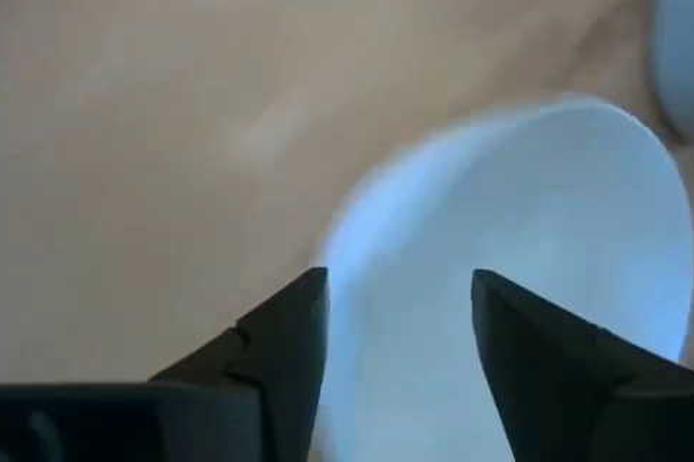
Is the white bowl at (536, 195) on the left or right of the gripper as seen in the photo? right
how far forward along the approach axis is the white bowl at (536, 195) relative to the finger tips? 7.3 centimetres
